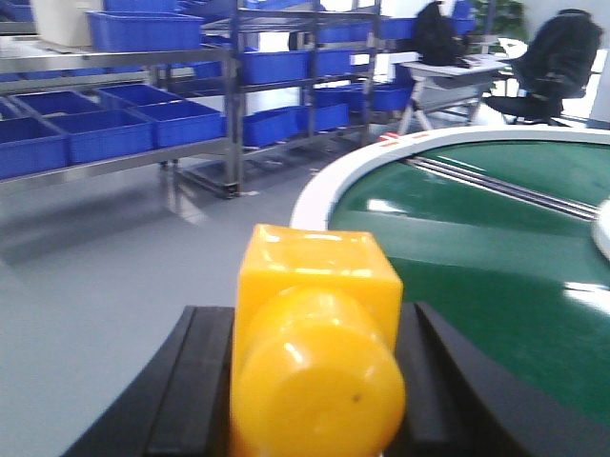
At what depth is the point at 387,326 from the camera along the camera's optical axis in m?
0.097

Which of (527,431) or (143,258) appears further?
(143,258)

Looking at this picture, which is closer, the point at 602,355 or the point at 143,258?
the point at 602,355

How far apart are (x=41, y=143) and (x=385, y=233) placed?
1771 millimetres

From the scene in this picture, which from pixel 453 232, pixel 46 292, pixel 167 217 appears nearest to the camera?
pixel 453 232

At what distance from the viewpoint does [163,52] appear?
2.275 meters

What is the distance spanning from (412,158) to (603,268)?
59.9 centimetres

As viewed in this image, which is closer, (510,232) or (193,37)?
(510,232)

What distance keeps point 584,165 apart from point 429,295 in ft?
2.970

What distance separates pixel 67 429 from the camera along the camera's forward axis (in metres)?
1.344

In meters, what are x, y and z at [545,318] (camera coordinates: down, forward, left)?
(0.144, 0.650, -0.332)

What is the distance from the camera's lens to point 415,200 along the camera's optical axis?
102.0 centimetres

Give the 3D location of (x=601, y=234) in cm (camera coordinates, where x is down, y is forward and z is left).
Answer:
(3.7, 83.1, -52.2)

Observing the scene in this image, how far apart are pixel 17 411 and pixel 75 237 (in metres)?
1.109

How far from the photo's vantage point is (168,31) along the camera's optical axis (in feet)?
7.556

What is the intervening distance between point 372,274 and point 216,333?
3.6 cm

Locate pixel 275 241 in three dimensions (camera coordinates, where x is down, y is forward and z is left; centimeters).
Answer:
(0.7, 11.1, 0.6)

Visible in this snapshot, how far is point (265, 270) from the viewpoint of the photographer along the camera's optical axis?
97 millimetres

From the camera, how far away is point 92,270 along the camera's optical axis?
2097mm

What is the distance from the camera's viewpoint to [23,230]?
7.860 ft

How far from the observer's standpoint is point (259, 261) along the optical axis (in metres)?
0.101

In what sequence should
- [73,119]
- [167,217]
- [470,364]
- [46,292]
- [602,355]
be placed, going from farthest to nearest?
[167,217]
[73,119]
[46,292]
[602,355]
[470,364]
